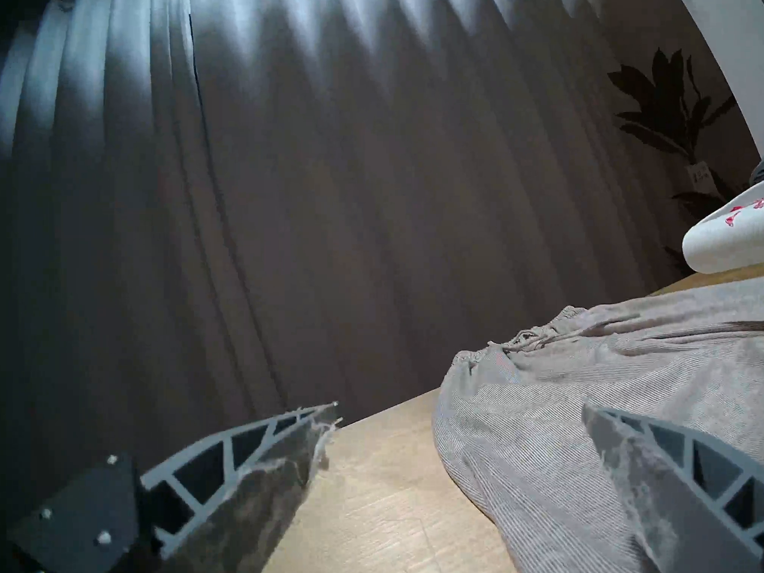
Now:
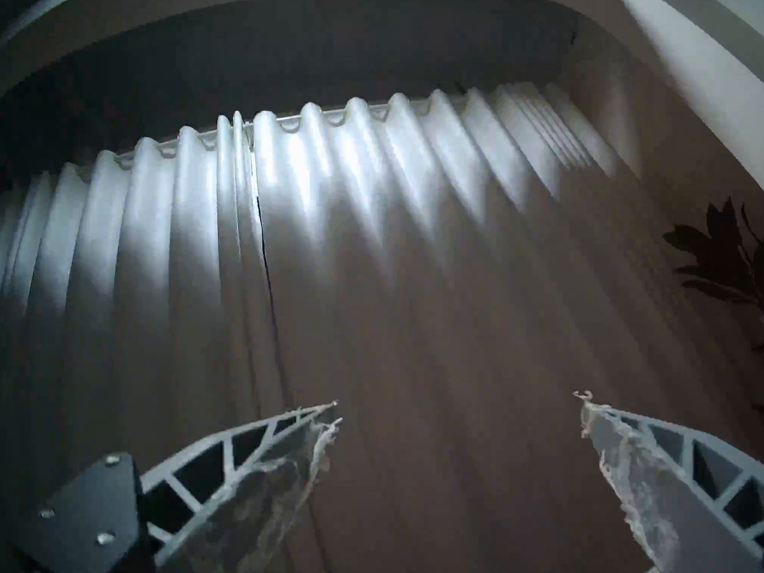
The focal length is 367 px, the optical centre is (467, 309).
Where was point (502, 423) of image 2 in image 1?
[432, 240]
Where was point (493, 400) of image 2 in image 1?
[424, 219]
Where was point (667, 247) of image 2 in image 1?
[611, 88]
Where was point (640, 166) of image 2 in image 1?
[601, 5]
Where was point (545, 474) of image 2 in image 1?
[468, 287]
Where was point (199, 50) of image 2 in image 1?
out of view
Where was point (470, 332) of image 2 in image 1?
[406, 152]
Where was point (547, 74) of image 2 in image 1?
out of view
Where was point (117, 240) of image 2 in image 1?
[58, 76]
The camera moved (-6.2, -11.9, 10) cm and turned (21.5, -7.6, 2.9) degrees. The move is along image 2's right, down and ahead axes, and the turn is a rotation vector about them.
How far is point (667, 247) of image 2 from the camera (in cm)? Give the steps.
In image 1: (611, 88)
Lens distortion: too large to triangulate
Depth ≈ 164.4 cm
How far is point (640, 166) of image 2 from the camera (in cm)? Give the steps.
In image 1: (601, 5)
Lens distortion: too large to triangulate
Depth ≈ 186.6 cm
